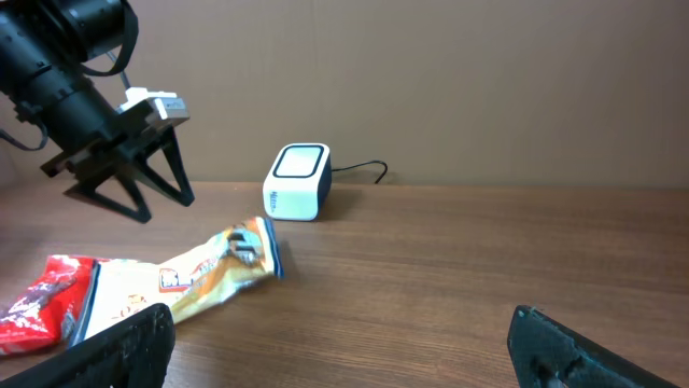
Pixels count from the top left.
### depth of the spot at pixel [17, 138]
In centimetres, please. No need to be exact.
I'd say 82cm.

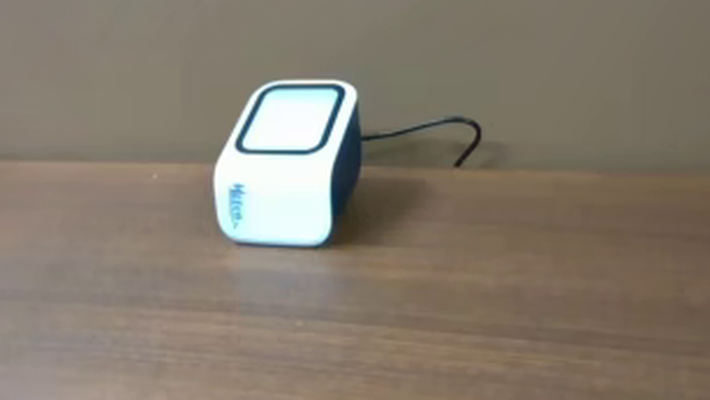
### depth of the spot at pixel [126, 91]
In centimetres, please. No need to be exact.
I'd say 71cm.

